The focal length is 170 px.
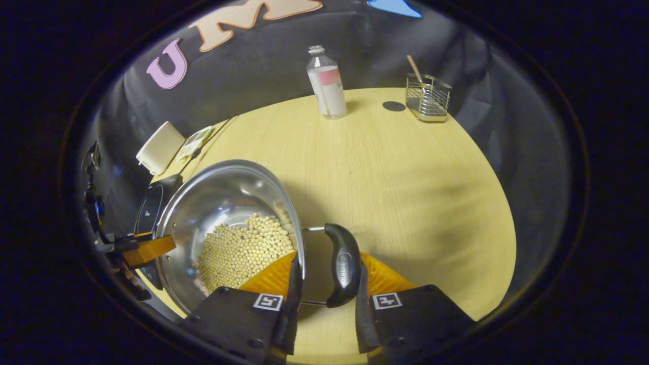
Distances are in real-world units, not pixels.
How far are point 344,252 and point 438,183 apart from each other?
0.183 m

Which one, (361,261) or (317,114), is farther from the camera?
(317,114)

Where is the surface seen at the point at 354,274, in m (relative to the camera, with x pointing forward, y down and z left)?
(0.096, 0.069, -0.020)

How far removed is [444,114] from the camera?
0.772ft

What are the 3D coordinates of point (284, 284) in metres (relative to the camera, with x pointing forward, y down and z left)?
(0.082, 0.070, 0.025)

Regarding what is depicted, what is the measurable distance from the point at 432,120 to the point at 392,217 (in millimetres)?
248

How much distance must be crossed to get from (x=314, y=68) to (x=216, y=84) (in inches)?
14.76

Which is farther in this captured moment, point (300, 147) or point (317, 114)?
point (317, 114)

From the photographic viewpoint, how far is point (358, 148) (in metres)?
0.261

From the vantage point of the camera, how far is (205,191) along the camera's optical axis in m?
0.201

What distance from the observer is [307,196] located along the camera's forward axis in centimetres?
22.8

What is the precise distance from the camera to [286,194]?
144mm

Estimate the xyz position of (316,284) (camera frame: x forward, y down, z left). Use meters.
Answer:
(0.154, 0.127, 0.010)

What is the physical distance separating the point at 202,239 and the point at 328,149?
285 mm

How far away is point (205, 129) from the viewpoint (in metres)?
0.457

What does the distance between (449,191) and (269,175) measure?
23.7cm

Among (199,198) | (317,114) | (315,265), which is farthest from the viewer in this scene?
(317,114)

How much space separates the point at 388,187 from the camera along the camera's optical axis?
21.0 centimetres

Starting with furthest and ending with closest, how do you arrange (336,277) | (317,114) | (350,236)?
(317,114) > (350,236) > (336,277)

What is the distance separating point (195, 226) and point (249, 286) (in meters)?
0.220

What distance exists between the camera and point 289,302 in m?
0.064

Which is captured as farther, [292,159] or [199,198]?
[292,159]

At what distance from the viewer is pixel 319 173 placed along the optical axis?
247mm
